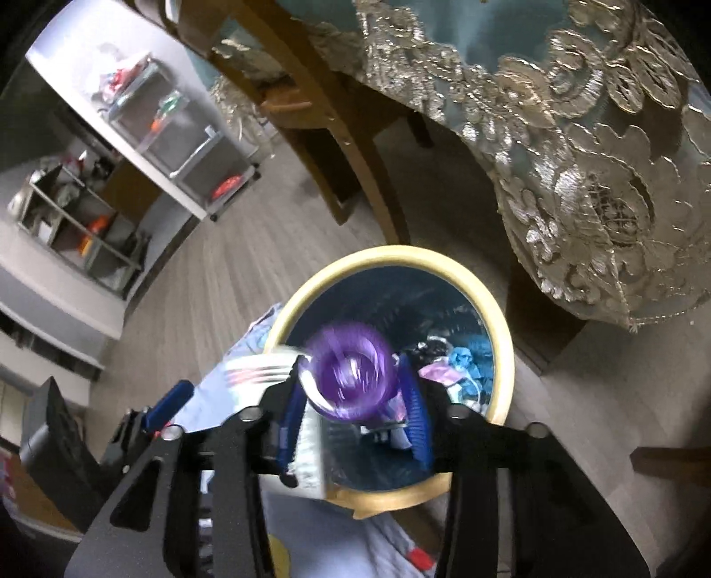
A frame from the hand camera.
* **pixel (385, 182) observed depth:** 35.5 cm.
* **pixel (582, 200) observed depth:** 8.3 cm.
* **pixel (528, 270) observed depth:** 19.3 cm.
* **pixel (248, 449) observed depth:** 6.1 cm.
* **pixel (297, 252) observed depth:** 79.1 cm.
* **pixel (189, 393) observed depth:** 19.1 cm.
